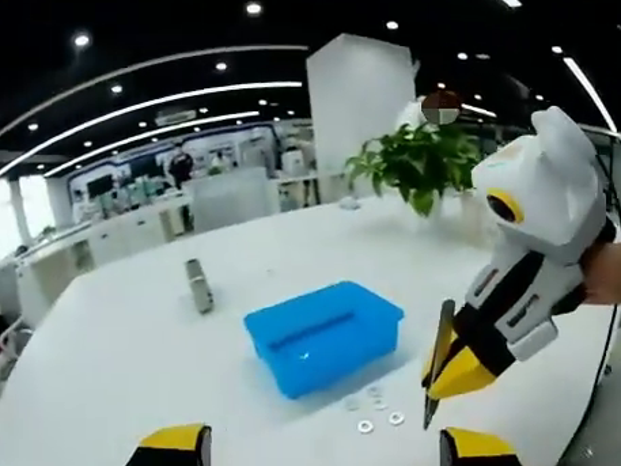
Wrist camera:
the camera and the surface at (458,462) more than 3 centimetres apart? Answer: Yes
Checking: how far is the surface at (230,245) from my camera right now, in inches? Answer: 33.3
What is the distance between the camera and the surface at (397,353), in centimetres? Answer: 31.9
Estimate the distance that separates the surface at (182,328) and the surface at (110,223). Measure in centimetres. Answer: 235.4
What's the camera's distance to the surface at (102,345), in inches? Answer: 15.6
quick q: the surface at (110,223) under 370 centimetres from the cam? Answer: Yes
